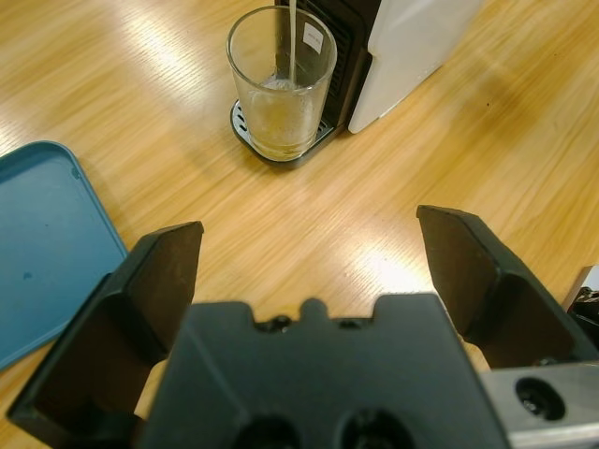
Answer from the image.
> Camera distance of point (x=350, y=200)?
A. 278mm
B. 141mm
A
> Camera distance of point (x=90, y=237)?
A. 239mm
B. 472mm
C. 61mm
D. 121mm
A
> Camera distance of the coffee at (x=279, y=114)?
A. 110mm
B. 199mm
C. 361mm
B
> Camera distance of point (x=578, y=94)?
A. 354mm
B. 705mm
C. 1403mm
A
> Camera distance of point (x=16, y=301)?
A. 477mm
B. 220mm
B
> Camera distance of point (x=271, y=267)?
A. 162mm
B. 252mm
B
